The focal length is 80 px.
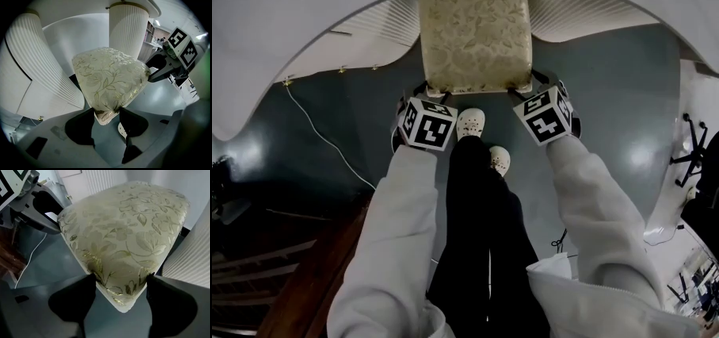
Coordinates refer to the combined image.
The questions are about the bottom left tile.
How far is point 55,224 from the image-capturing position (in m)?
0.164

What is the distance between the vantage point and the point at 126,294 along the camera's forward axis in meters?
0.085

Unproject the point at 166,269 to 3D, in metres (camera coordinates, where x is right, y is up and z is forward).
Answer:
(0.338, -0.102, 0.399)

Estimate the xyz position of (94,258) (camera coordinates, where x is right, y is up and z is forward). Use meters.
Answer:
(-0.012, -0.005, 0.100)

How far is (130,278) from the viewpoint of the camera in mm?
82

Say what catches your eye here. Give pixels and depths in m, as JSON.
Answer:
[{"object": "stool", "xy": [127, 231], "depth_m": 0.098}]

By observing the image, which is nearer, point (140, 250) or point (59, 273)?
point (140, 250)

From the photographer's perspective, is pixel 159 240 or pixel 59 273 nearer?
pixel 159 240

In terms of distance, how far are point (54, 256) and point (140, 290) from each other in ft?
2.314

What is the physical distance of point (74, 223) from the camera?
123 mm

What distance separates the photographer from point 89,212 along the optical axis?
12.3 cm

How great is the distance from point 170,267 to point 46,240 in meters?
0.995

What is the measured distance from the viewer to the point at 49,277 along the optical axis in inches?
22.23

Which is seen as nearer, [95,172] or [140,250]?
[140,250]

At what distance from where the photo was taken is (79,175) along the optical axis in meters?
0.260

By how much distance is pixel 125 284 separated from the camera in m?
0.083
